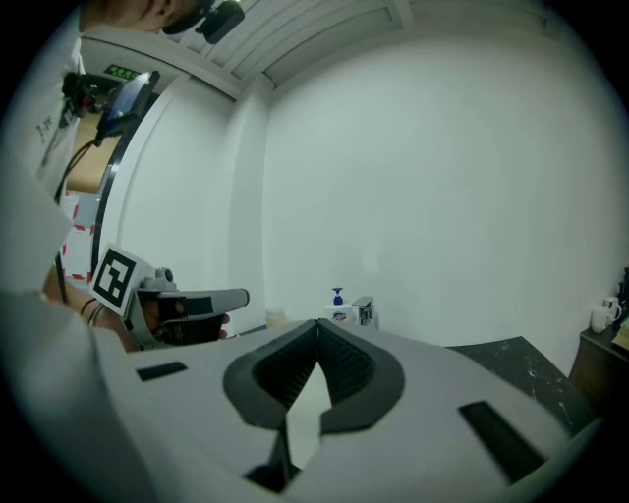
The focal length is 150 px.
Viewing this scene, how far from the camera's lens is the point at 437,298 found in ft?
1.20

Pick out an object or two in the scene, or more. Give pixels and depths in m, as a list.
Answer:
- faucet (366,310): 0.406 m

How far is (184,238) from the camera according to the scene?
697 millimetres

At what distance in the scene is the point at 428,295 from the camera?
1.248ft

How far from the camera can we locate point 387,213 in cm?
46.7

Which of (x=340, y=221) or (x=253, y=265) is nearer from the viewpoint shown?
(x=340, y=221)

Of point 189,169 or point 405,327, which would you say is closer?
point 405,327

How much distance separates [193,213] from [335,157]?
87.7 centimetres

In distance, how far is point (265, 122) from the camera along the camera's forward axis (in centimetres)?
85.8

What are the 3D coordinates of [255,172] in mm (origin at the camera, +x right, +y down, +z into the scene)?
(-360, -445, 779)

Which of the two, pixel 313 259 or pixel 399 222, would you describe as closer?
pixel 399 222

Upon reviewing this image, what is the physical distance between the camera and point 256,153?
790mm

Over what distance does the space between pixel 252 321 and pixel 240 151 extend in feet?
3.06

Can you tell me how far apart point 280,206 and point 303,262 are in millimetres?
319

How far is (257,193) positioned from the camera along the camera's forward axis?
0.78 meters

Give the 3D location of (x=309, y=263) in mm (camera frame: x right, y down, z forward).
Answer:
(-30, 67, 627)

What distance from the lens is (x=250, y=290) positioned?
0.70 metres

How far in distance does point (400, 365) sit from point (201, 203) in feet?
3.67
